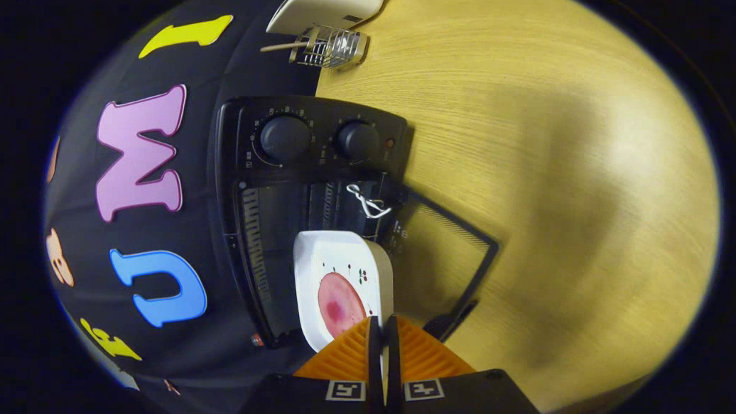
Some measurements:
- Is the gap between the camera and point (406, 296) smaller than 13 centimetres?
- No.
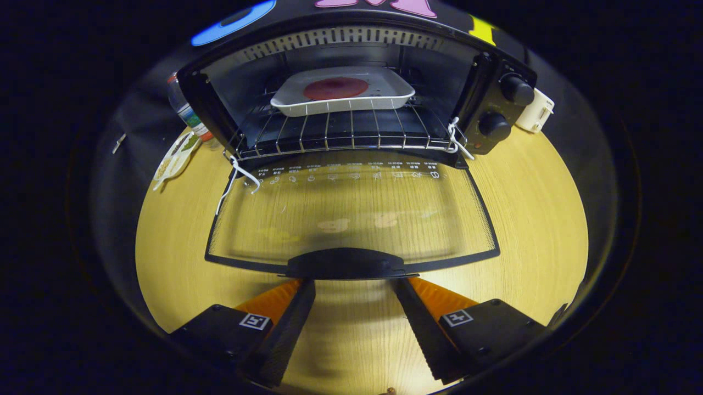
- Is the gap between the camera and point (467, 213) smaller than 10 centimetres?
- No.
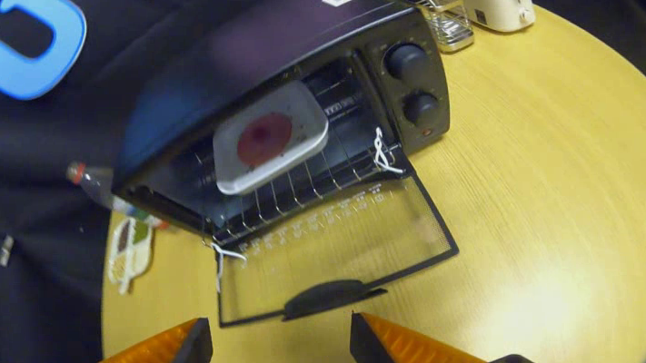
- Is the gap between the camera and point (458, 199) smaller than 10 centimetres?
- No.
